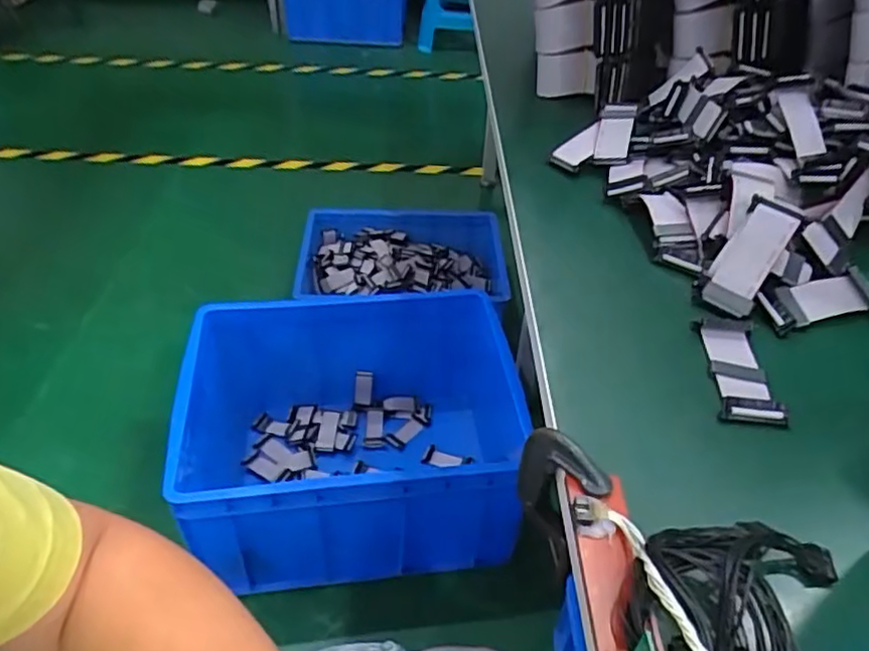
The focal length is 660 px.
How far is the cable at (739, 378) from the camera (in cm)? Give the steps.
Edge pixels: (724, 318), (755, 424)
Actual size: about 7.7 cm
Size in the image = sqrt((755 - 724)^2 + (424 - 318)^2) = 110 px
Depth = focal length * actual size / size in the image = 660 * 7.7 / 110 = 46.2 cm
